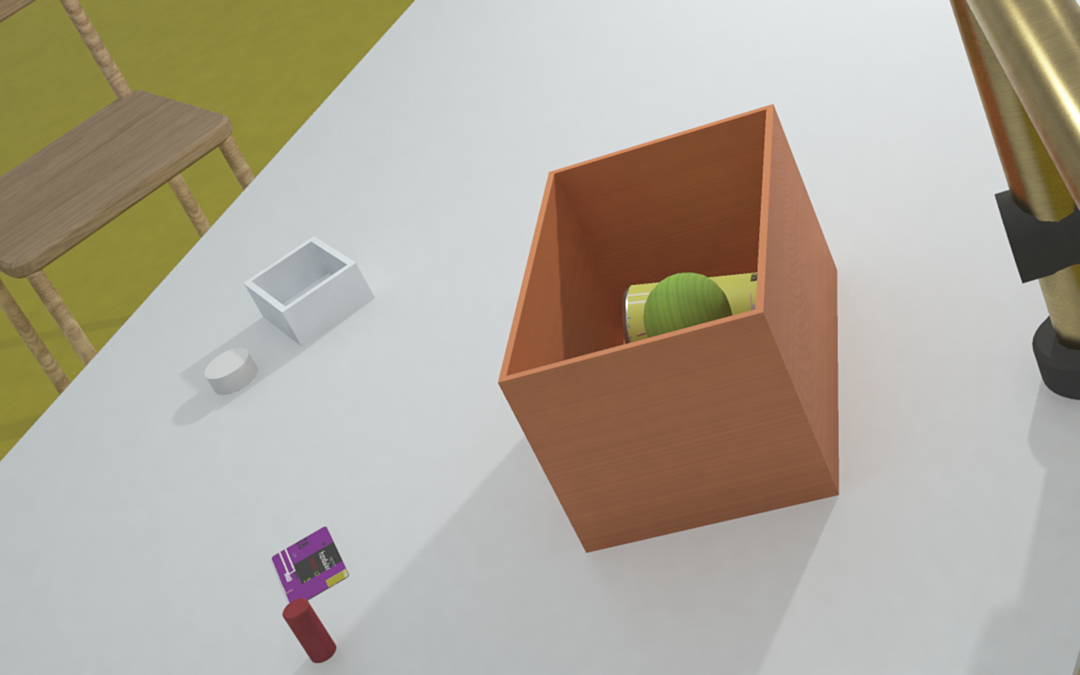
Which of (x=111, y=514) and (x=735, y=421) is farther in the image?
(x=111, y=514)

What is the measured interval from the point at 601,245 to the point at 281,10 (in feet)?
11.307

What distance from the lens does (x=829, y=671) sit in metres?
1.192

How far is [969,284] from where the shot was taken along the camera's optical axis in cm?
147.7

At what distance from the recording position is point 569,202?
156.1cm

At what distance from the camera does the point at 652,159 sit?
5.007 feet

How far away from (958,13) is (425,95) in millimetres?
1178

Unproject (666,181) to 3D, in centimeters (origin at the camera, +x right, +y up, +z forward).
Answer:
(10.7, 13.1, 153.7)

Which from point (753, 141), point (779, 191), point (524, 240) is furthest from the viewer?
point (524, 240)

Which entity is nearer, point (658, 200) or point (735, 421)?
point (735, 421)

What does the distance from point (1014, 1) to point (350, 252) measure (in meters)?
1.113

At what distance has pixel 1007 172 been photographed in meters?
1.232

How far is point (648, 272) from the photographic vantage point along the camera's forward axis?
62.68 inches

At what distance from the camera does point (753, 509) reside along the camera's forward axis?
1349 millimetres

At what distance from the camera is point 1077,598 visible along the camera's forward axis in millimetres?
1157

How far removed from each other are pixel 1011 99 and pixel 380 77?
4.291 ft

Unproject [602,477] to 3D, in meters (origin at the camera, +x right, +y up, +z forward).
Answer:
(0.046, -0.104, 1.350)
